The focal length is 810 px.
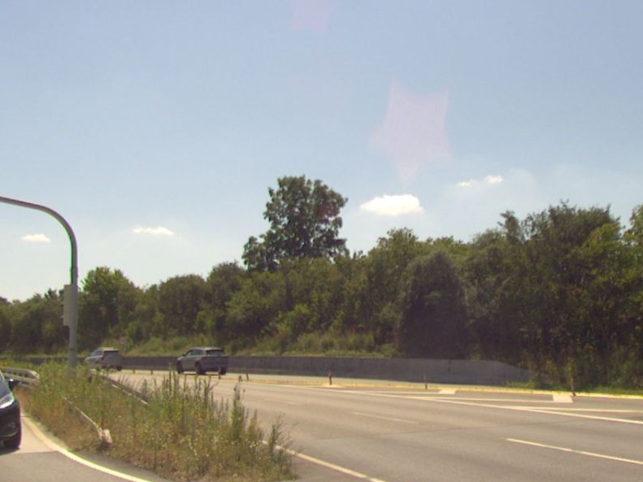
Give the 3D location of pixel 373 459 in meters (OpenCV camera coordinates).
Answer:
(0.71, 2.90, 10.82)

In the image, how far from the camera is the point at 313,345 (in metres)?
47.1

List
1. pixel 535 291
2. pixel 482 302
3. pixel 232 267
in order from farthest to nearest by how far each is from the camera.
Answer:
pixel 232 267 > pixel 482 302 > pixel 535 291

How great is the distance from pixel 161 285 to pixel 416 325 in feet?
133

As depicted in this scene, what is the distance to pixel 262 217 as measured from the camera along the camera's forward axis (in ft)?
206

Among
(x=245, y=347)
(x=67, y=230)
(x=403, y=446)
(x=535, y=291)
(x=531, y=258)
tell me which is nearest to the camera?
(x=403, y=446)

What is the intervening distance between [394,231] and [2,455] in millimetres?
34591

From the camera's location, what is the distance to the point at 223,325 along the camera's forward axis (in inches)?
2382

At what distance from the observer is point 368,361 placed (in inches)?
1642

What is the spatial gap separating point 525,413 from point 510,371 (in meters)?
18.7

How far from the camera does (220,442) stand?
10558 millimetres

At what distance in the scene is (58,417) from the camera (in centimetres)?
1536

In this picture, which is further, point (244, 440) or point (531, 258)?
point (531, 258)

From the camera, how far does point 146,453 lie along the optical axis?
11.2 meters

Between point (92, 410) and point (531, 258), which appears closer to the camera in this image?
point (92, 410)

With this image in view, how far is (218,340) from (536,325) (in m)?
27.5

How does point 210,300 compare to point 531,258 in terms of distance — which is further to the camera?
point 210,300

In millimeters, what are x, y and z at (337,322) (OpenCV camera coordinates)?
(981, 4717, 48056)

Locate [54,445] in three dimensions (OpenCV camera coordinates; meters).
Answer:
(-4.31, 3.22, 12.89)

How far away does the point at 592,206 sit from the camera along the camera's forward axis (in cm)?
3867

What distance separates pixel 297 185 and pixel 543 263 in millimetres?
27310

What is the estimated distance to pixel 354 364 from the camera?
42402 millimetres

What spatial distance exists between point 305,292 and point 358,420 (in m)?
36.7
